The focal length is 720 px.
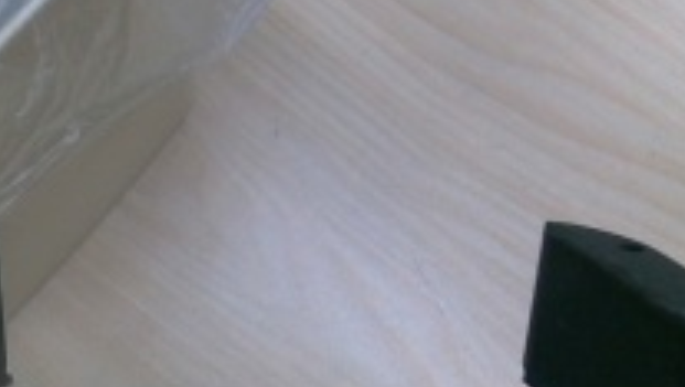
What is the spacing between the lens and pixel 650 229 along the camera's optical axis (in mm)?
281

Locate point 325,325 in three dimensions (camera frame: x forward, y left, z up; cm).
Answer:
(24.9, 0.7, -4.6)

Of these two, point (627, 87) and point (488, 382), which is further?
point (627, 87)

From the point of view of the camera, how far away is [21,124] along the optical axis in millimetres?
116

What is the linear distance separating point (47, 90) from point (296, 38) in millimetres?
170

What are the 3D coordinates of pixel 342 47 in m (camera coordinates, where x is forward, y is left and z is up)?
(0.282, 0.001, 0.055)

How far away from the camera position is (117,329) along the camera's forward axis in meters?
0.235

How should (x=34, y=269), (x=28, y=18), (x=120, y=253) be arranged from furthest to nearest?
(x=120, y=253) > (x=34, y=269) > (x=28, y=18)

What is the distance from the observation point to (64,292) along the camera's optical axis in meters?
0.235

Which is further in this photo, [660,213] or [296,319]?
[660,213]

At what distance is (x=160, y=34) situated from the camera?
0.465 ft

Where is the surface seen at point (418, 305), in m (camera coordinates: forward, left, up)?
(0.257, -0.025, -0.039)

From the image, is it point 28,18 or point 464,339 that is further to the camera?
point 464,339

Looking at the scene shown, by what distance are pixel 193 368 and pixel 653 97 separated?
19.9 centimetres

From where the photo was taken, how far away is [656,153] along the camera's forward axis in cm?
29.1

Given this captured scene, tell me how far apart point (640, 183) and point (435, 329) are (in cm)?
9.5

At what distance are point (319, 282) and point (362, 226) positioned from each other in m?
0.026

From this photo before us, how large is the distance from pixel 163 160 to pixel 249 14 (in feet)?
0.319

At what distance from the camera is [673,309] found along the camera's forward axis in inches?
3.25

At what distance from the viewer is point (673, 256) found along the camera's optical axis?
0.280 meters

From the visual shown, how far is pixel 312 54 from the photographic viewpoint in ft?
0.915

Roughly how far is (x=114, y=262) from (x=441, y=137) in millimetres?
128

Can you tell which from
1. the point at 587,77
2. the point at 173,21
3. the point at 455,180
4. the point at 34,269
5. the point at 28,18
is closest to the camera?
the point at 28,18
